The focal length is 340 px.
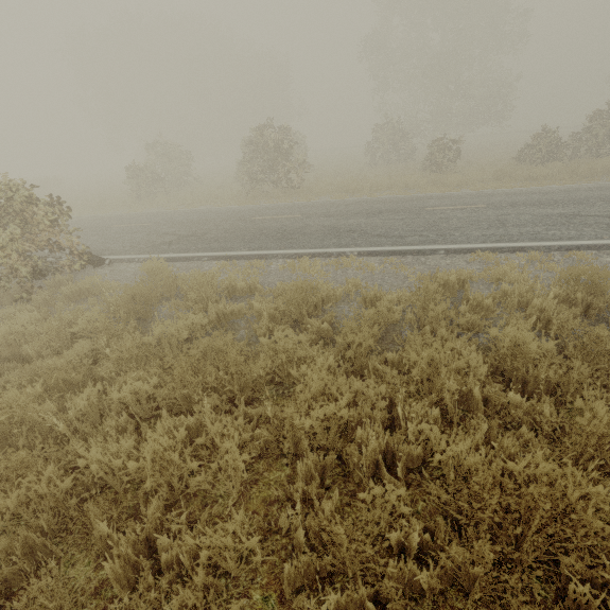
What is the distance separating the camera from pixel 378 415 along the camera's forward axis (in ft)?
11.5

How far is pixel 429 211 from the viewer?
1069 cm

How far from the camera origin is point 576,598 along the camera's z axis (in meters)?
2.28

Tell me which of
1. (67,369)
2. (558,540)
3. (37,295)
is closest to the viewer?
(558,540)

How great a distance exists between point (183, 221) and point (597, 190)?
14258 millimetres

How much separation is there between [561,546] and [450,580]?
876mm

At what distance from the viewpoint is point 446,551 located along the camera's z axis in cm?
240

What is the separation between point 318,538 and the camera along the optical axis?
2.60 metres

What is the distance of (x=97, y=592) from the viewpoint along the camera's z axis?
246 cm

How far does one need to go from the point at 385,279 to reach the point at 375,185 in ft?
36.8

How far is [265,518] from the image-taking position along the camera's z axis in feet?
9.48

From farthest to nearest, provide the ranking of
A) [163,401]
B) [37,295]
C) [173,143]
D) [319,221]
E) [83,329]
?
[173,143] > [319,221] > [37,295] > [83,329] > [163,401]

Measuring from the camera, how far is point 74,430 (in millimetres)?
3906

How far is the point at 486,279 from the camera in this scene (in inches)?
250

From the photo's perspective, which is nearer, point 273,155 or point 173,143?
point 273,155

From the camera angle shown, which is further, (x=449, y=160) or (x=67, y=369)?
(x=449, y=160)

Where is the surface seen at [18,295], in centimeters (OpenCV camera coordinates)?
(-613, -20, 707)

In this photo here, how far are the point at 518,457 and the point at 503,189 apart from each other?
532 inches

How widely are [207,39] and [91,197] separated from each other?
30407 millimetres

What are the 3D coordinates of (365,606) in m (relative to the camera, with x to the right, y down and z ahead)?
(0.40, 2.02, 2.25)

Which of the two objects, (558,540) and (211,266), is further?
(211,266)
